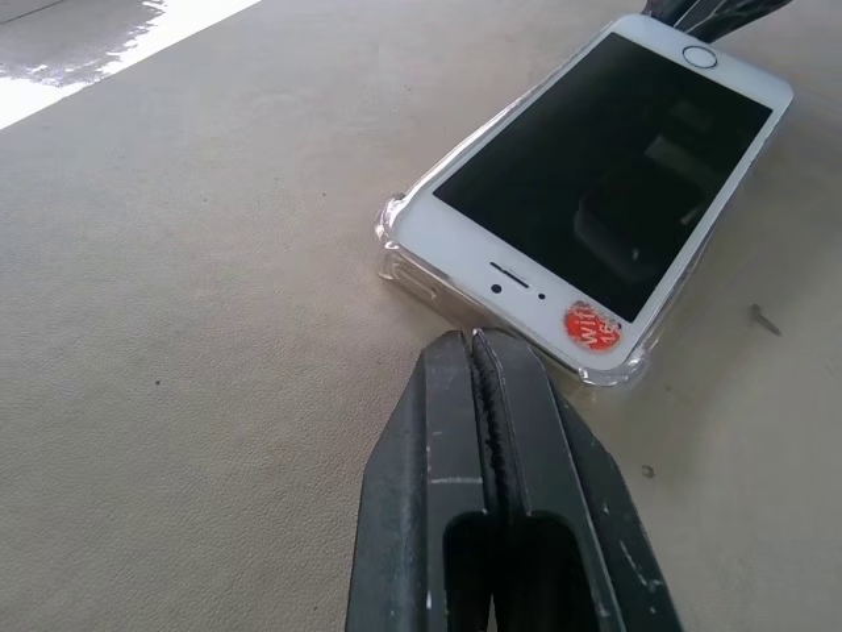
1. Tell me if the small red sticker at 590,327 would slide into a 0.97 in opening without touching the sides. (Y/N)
Y
